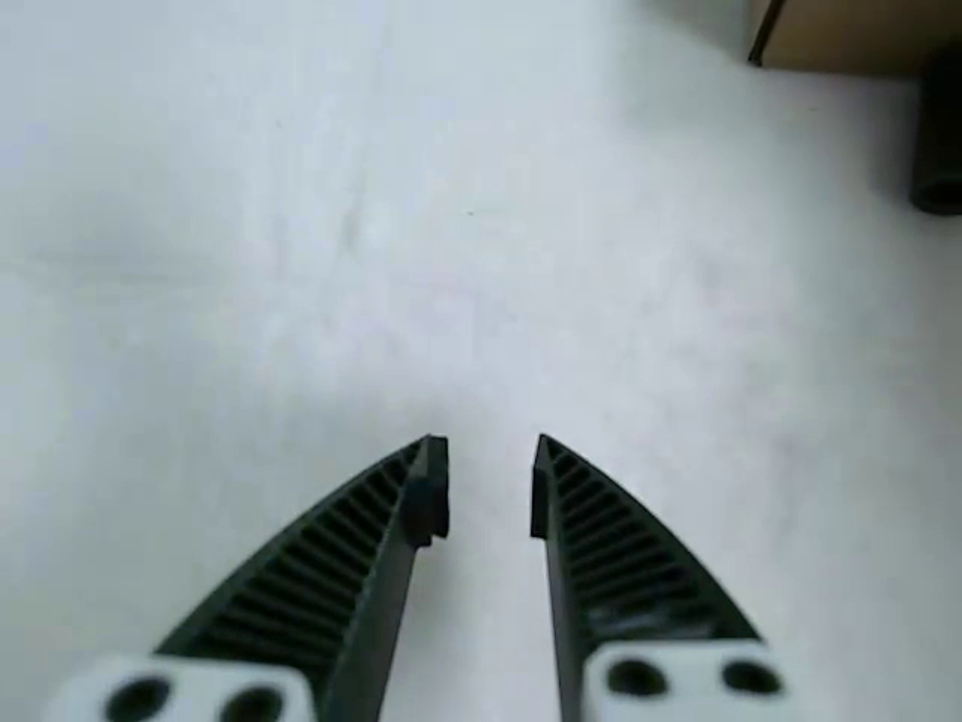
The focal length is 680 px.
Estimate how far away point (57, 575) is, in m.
0.158
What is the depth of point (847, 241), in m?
0.167
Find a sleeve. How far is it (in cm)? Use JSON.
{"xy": [938, 143], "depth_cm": 15.6}
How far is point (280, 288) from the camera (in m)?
0.175
